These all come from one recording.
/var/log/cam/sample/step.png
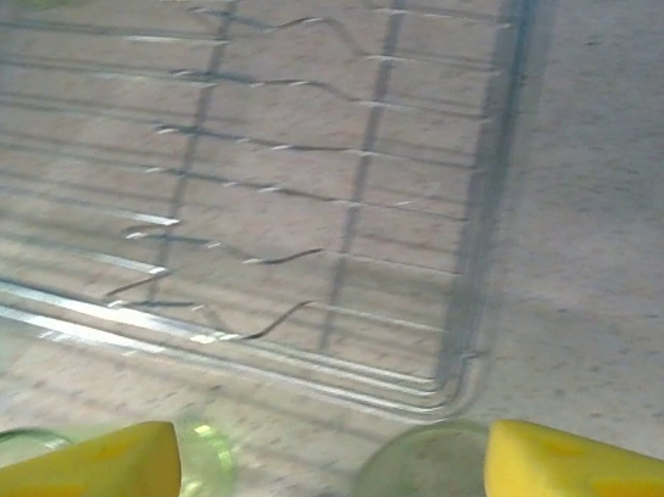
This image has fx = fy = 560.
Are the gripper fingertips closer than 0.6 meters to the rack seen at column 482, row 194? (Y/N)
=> Y.
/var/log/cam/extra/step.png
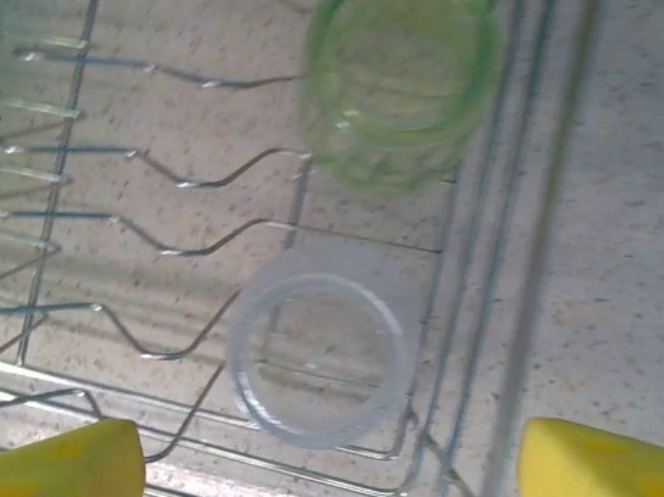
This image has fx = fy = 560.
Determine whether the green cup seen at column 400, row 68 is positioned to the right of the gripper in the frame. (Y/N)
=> Y.
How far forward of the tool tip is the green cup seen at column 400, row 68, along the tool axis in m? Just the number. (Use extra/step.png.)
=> 0.096
